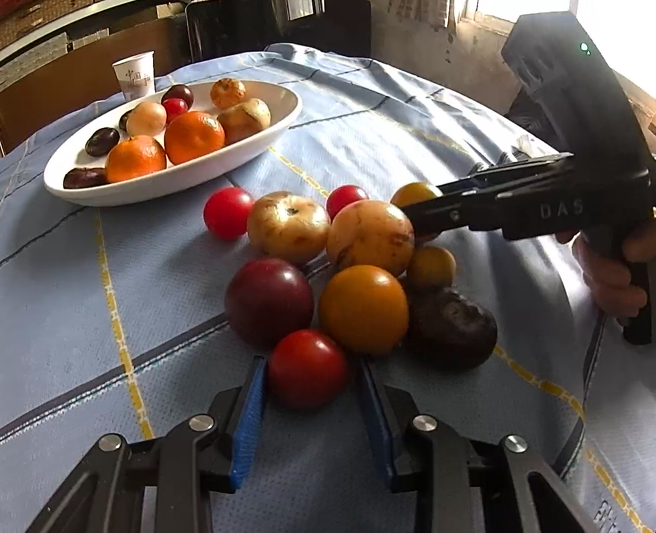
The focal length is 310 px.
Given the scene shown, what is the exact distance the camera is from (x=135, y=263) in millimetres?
164

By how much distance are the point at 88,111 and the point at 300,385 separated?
623mm

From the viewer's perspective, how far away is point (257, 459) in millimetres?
99

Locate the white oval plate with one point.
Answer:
(268, 125)

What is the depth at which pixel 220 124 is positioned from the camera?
217 millimetres

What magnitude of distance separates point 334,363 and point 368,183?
0.164 m

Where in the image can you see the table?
[42,280]

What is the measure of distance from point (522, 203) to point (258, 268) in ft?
0.365

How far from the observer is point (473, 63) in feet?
3.767

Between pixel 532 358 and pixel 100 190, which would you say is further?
pixel 100 190

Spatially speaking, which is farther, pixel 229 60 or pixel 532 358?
pixel 229 60

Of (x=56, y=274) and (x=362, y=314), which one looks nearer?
(x=362, y=314)

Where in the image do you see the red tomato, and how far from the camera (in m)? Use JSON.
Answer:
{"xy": [308, 368], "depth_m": 0.103}

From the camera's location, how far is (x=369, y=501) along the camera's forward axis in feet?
0.290

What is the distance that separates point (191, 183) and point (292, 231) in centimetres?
9.1

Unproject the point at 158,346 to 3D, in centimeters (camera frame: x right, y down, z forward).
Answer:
(-8.3, 3.8, 13.1)

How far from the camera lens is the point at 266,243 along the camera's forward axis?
0.505 feet

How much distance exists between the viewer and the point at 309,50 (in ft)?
1.876

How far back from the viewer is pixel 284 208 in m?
0.160

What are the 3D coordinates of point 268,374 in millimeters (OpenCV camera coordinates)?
(-22, 40, 109)
